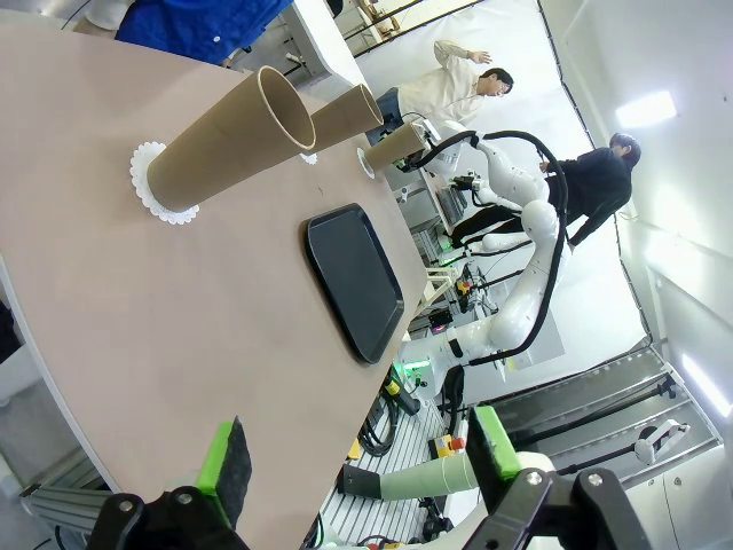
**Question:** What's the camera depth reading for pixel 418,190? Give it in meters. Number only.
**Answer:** 2.73

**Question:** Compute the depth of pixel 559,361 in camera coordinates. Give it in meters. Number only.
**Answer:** 3.51

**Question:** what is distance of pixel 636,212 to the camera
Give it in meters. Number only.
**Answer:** 3.59

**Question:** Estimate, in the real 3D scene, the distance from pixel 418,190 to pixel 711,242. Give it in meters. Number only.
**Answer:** 2.30

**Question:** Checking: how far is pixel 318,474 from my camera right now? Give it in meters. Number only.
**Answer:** 0.46

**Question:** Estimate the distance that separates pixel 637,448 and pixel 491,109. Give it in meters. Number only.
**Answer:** 2.76

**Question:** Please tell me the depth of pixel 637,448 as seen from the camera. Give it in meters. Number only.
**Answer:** 1.24

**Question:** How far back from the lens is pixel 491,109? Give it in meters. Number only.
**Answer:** 3.10

